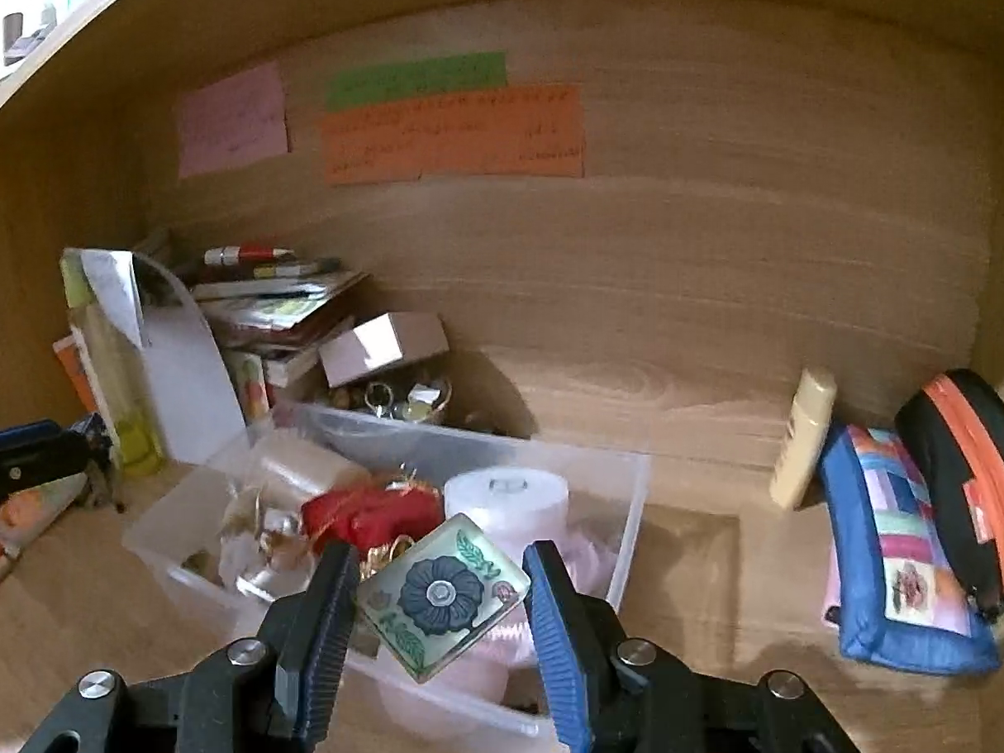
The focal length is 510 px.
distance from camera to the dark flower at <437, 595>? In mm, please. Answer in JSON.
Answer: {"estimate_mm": 112}
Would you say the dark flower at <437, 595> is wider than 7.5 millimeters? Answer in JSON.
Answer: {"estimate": true}
